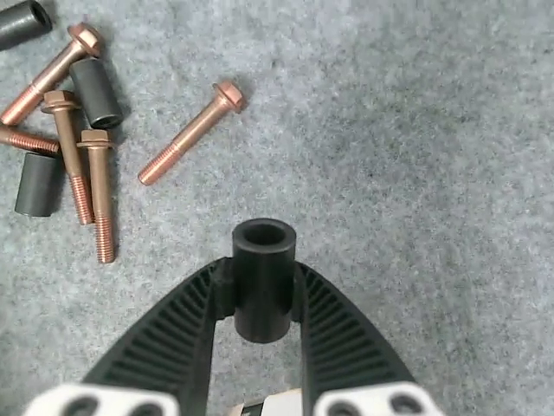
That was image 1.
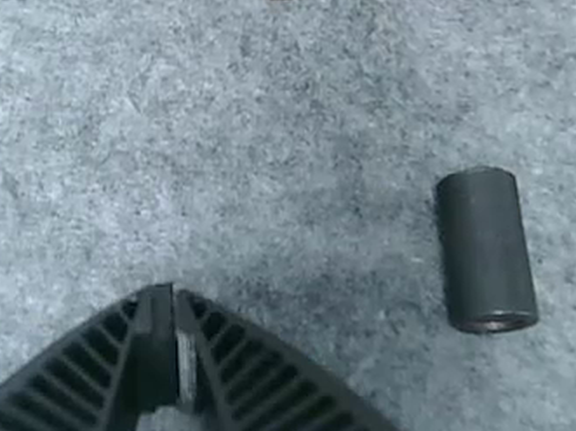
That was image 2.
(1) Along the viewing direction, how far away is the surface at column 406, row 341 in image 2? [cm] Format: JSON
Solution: {"estimate_cm": 18.1}
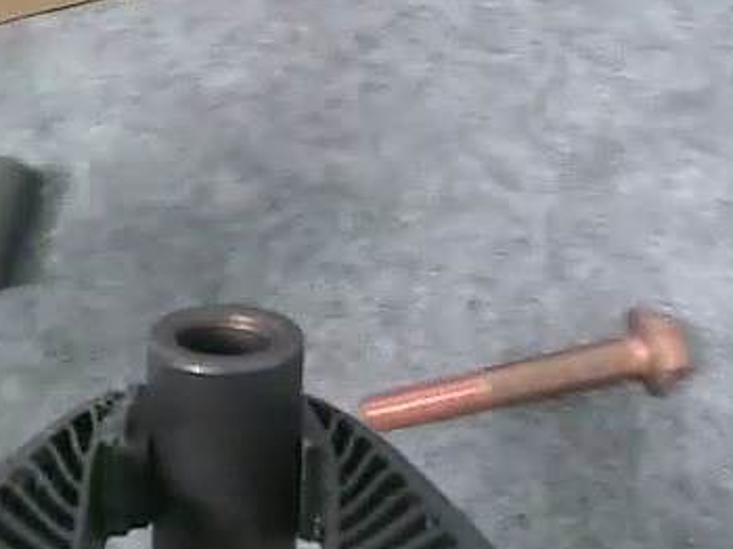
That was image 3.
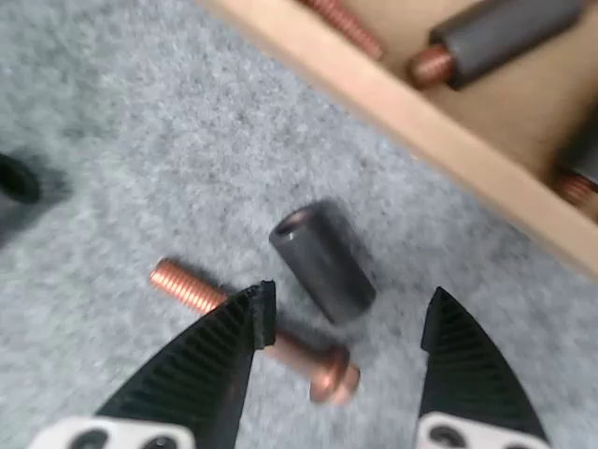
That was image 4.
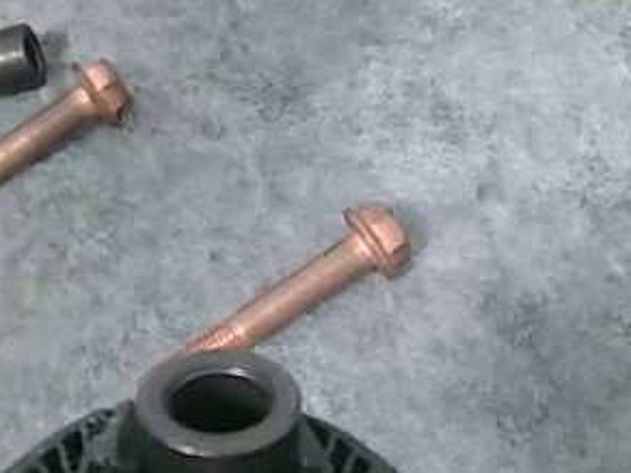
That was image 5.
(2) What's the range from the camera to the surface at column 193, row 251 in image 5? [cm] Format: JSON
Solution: {"estimate_cm": 26.0}
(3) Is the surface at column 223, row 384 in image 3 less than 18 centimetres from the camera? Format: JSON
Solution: {"estimate": true}
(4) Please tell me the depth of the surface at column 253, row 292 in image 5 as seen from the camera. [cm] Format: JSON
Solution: {"estimate_cm": 25.2}
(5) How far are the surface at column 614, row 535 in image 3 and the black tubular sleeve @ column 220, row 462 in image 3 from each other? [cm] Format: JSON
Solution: {"estimate_cm": 14.4}
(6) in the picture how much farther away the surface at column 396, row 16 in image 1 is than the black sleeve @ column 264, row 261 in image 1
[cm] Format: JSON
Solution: {"estimate_cm": 9.9}
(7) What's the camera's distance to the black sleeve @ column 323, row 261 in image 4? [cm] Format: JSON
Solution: {"estimate_cm": 12.1}
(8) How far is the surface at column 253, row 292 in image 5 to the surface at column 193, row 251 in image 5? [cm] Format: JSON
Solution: {"estimate_cm": 2.1}
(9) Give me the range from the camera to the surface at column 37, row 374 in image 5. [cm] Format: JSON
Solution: {"estimate_cm": 25.1}
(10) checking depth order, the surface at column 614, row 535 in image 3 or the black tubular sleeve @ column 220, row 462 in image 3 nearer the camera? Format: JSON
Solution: {"estimate": "black tubular sleeve @ column 220, row 462 in image 3"}
